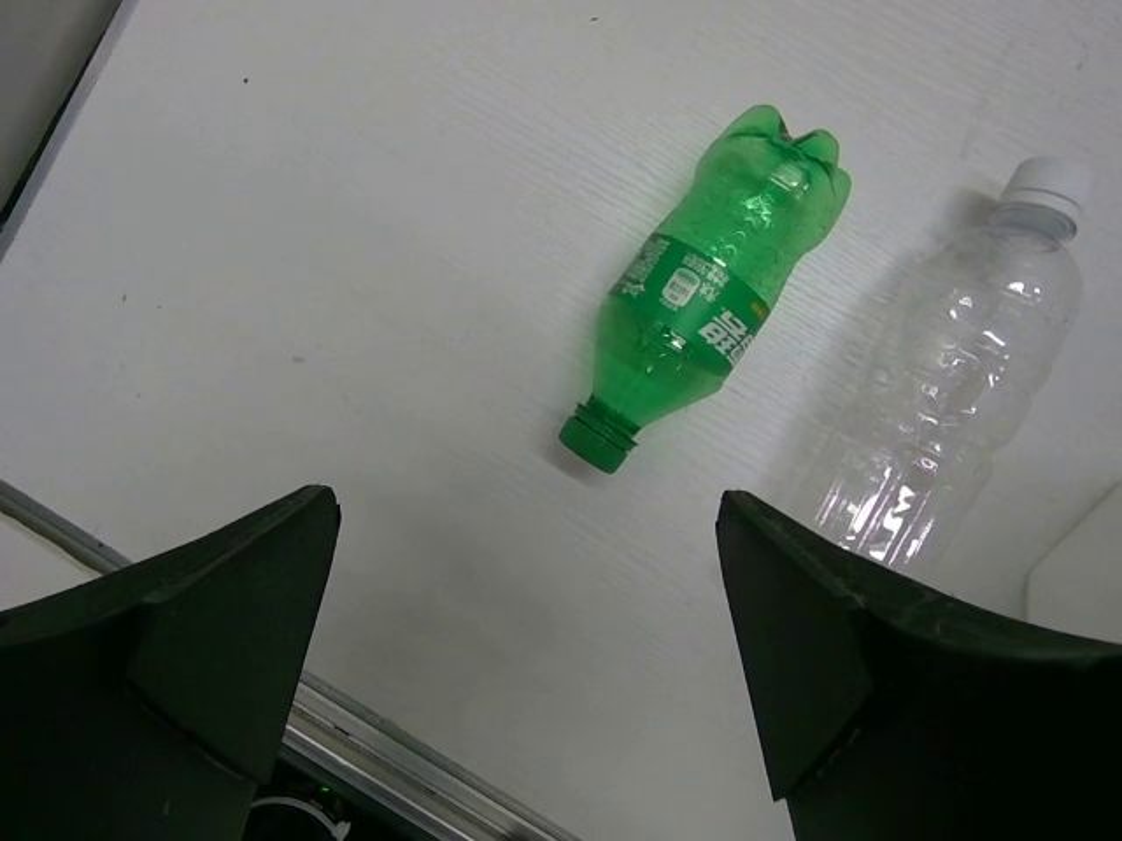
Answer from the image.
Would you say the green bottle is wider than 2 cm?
yes
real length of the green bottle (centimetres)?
15.7 cm
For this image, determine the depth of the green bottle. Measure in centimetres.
26.5 cm
